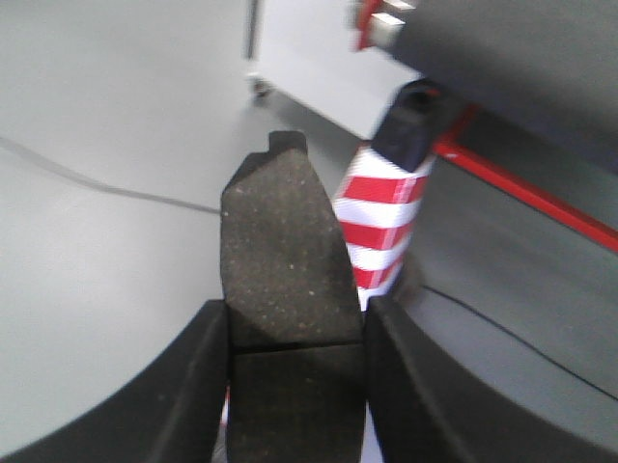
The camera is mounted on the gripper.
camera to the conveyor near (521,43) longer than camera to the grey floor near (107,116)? No.
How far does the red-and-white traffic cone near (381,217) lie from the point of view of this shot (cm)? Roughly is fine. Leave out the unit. 91
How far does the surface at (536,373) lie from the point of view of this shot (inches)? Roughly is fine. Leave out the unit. 45
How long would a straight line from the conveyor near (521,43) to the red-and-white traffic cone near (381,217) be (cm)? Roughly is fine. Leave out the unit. 39
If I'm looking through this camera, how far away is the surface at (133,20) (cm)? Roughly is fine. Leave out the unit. 183
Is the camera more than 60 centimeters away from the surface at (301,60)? Yes.
